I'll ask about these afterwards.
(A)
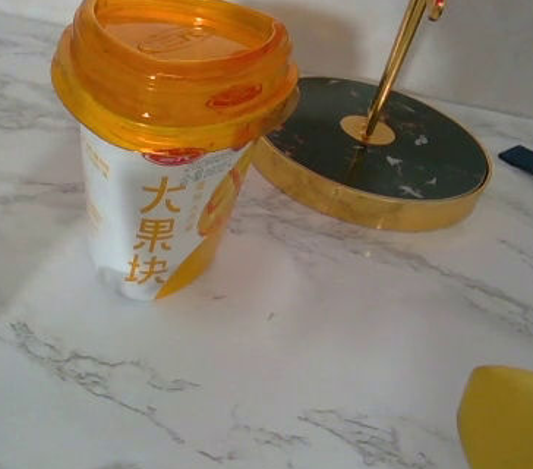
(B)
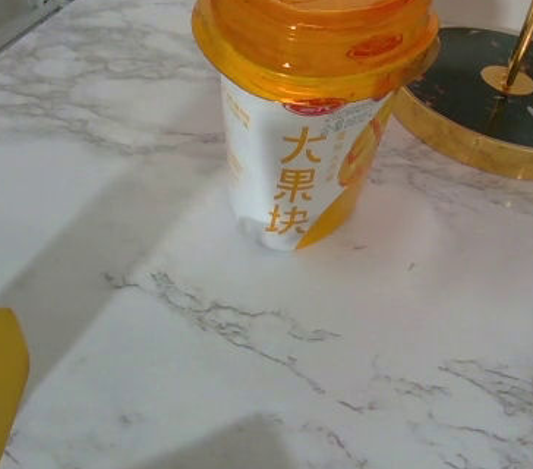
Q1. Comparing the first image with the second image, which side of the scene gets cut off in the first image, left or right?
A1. Left

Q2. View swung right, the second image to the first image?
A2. Yes

